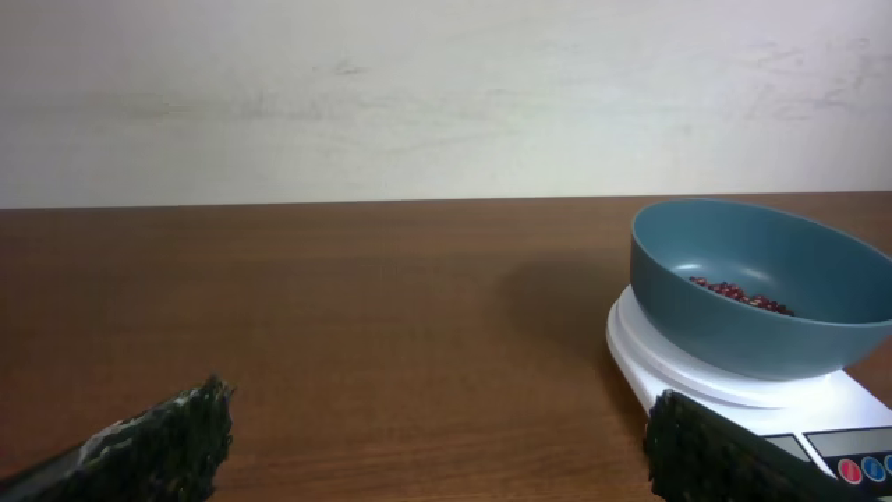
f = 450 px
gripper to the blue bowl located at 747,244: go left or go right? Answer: Right.
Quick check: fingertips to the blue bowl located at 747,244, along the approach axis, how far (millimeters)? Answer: 271 millimeters.
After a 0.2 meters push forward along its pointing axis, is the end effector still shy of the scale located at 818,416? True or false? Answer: False.
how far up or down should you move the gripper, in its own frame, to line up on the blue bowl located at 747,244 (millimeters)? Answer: Down by 88 millimeters.
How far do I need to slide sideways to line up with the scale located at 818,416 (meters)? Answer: Right by 0.239 meters.
